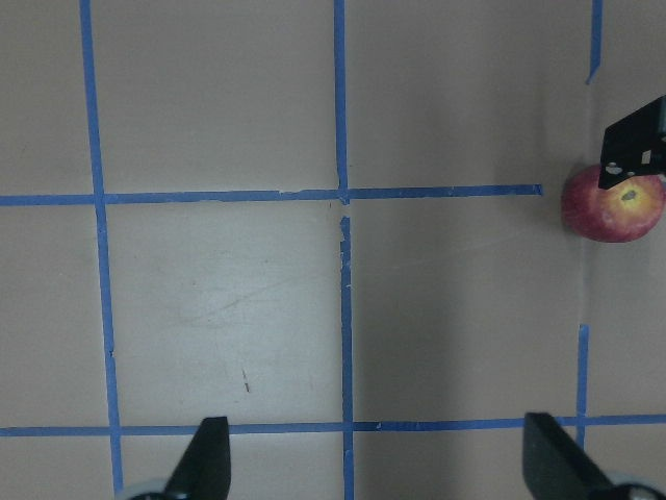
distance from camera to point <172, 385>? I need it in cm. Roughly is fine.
Somewhere near 49 cm.

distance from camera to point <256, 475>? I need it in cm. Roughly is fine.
Somewhere near 50 cm.

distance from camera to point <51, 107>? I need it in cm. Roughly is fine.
Somewhere near 46 cm.

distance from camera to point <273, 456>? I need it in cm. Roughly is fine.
Somewhere near 50 cm.

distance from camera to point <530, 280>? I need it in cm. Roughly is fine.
Somewhere near 48 cm.

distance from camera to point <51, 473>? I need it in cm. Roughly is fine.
Somewhere near 50 cm.

